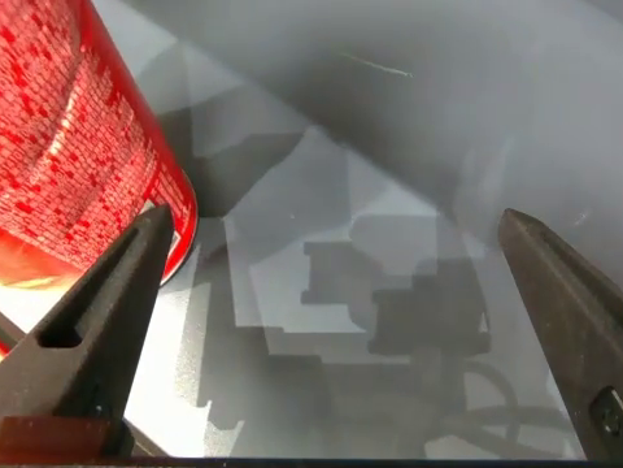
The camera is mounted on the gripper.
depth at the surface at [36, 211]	9.1 centimetres
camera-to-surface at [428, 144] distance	20.3 centimetres
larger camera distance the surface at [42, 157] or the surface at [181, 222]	the surface at [181, 222]
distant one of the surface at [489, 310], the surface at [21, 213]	the surface at [489, 310]
